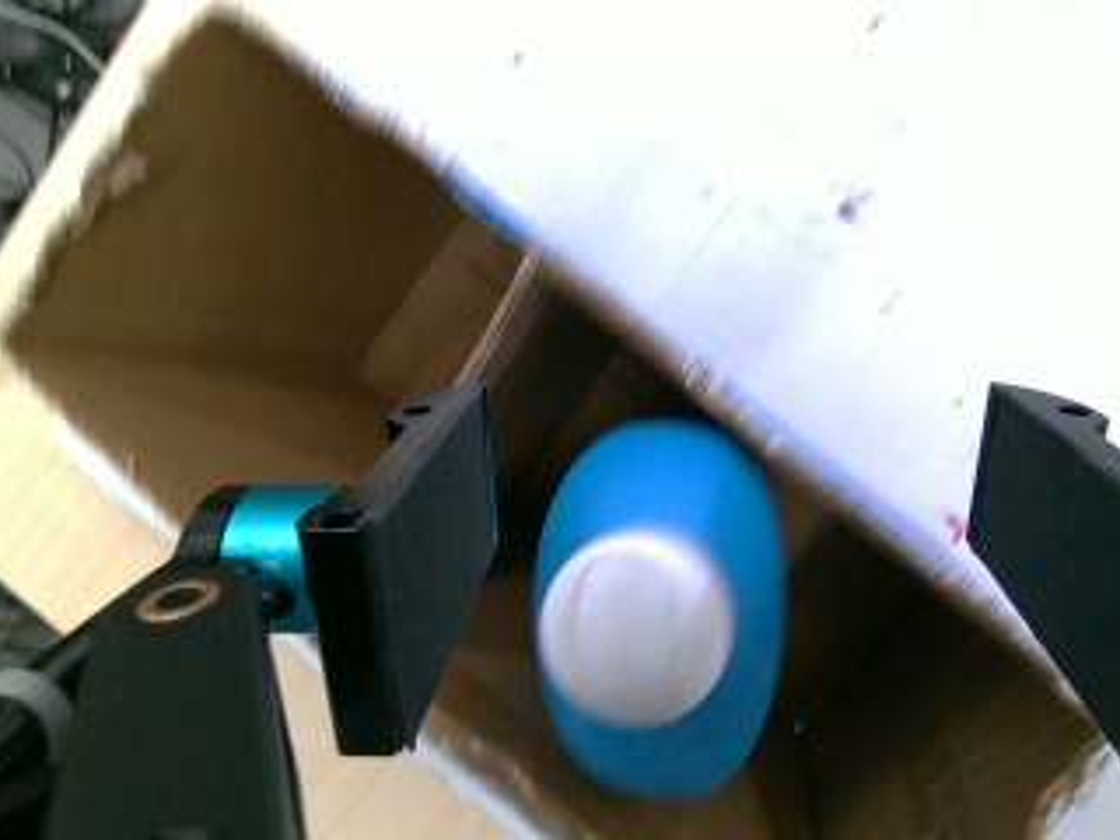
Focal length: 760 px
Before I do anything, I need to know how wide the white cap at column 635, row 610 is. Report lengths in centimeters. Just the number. 3.3
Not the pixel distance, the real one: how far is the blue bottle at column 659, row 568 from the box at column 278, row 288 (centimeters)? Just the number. 19.7
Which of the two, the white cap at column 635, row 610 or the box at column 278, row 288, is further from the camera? box
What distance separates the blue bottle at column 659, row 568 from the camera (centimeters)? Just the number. 12.5
